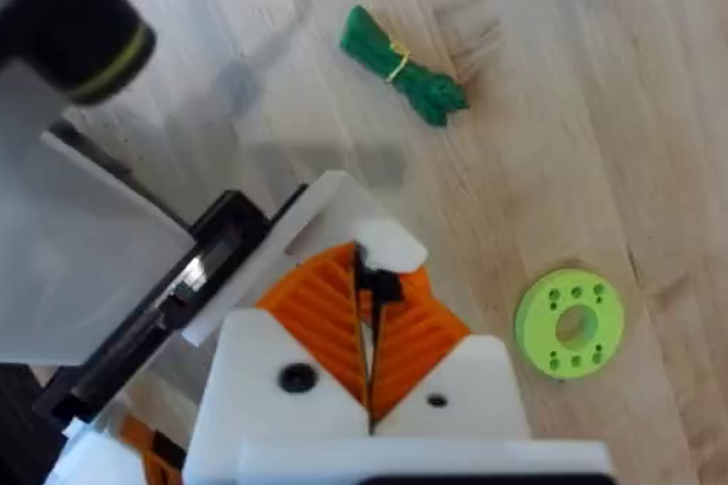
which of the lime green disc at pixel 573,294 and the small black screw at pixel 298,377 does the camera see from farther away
lime green disc
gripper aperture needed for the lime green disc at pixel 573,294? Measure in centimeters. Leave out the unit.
8.7
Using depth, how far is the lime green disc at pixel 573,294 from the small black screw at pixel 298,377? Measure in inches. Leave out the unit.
13.3
